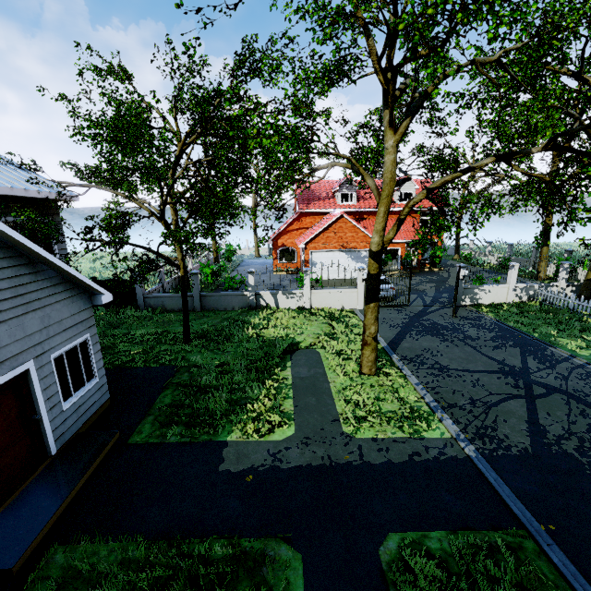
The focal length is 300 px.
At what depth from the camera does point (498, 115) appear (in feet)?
35.7

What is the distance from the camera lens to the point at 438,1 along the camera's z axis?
21.3ft

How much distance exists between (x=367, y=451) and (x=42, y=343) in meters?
7.57

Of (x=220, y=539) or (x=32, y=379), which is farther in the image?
(x=32, y=379)

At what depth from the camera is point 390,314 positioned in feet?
56.2

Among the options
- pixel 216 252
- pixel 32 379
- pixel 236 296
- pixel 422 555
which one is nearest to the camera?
pixel 422 555

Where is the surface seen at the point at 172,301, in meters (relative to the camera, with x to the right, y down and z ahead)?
(-7.40, 0.36, 17.73)

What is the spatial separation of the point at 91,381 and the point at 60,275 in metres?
2.94

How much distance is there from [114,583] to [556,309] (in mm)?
21936

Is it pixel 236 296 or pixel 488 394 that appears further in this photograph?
pixel 236 296

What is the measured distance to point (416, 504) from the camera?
18.5 feet

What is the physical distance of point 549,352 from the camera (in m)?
12.1

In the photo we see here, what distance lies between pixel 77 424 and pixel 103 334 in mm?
7368

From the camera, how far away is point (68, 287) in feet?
23.4

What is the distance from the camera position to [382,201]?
9133mm

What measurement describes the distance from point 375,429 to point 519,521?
10.2 feet

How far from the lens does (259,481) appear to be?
6.12 m

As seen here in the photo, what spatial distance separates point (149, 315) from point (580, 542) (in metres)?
17.7

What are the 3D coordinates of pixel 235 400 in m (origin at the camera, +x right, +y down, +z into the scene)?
(-1.81, 3.14, 8.84)

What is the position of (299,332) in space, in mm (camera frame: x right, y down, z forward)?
(194, 1746, 13797)

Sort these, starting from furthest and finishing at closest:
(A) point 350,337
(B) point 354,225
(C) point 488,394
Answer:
1. (B) point 354,225
2. (A) point 350,337
3. (C) point 488,394

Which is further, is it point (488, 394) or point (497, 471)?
point (488, 394)

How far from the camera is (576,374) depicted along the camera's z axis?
10.3m
